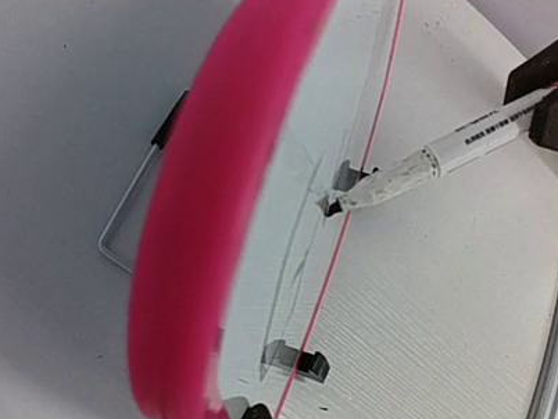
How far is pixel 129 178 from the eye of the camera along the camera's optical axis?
1.022ft

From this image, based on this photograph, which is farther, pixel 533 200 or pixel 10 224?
pixel 533 200

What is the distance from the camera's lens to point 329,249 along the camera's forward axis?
1.179ft

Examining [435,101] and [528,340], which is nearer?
[528,340]

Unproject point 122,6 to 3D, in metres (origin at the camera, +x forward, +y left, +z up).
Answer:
(0.366, 0.133, 0.176)

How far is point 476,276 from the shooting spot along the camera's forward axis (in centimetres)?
41.9

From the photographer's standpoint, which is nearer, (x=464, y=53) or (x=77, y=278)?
(x=77, y=278)

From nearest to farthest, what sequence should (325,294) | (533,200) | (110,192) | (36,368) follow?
(36,368) → (110,192) → (325,294) → (533,200)

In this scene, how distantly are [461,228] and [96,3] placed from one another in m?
0.390

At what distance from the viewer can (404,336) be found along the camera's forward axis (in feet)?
1.179

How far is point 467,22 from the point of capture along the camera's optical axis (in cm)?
61.0

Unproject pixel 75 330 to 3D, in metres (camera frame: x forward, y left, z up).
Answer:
(0.260, 0.121, -0.075)

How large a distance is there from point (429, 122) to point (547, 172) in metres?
0.212

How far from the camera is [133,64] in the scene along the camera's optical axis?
1.141 feet

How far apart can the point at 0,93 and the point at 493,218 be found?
46.5 cm

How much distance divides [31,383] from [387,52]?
17.97 inches

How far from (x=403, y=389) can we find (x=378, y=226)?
13.3 centimetres

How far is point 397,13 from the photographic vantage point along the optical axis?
52.9cm

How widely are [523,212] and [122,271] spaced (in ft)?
1.411

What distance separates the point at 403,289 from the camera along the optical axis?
1.233ft

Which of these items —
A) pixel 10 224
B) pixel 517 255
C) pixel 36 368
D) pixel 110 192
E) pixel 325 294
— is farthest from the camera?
pixel 517 255

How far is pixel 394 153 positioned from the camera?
431 mm

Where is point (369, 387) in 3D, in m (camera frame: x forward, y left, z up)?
(0.329, -0.069, -0.131)
